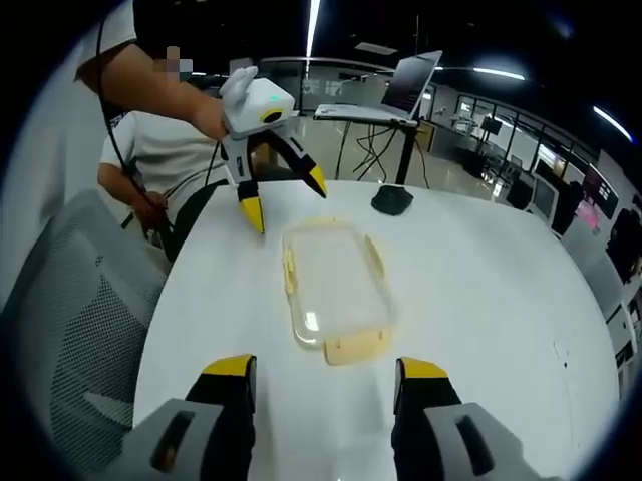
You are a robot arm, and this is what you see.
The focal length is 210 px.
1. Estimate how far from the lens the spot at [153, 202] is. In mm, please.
about 463 millimeters
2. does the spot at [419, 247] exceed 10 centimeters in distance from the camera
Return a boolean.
true
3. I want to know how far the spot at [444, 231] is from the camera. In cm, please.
about 33.5 centimeters
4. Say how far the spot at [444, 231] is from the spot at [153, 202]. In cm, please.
about 73.5 centimeters
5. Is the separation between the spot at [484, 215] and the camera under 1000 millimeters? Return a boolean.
true
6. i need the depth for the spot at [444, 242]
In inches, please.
about 12.4 inches
